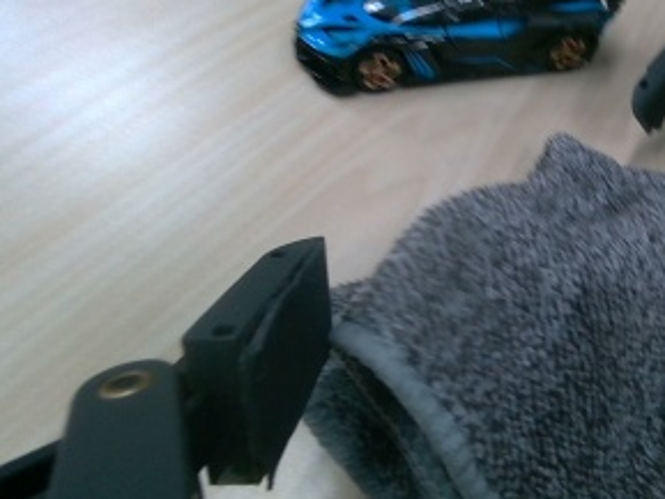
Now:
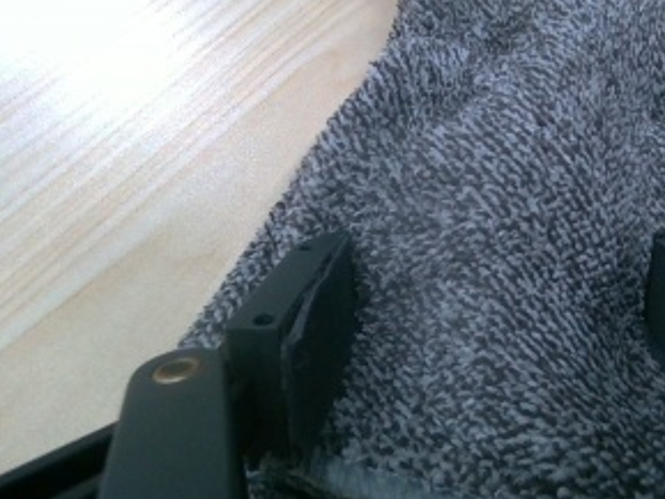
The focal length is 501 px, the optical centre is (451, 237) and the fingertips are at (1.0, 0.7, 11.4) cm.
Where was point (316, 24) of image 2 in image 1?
[348, 145]
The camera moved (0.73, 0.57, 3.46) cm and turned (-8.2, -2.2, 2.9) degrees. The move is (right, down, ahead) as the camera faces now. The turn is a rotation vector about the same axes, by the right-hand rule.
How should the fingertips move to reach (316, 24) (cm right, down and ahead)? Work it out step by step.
Same point in image 1: (348, 145)
Lens distortion: small
With the camera's turn undone = (348, 145) rotated by (8.2, 2.2, -2.9) degrees = (358, 74)
Shift in y = 74 - 24 = 50 px
Pixels from centre = 74 - 237 = -163 px
Depth = (focal length * move down - pixels from centre * move ahead) / shift = (501 * 0.57 - (-163) * 3.46) / 50 = (285.57 - (-563.98)) / 50 = 849.55 / 50 = 17.0 cm
Right of the camera = (x - centre x) * depth / focal length = (316 - 451) * 17.0 / 501 = -4.6 cm
Down from the camera = (y - centre y) * depth / focal length = (24 - 237) * 17.0 / 501 = -7.2 cm
Offset = (right, down, depth) - fingertips = (-4.6, -7.2, 17.0) - (1.0, 0.7, 11.4) = (-5.6, -7.9, 5.6) cm
Is that point where the fingertips would close? no
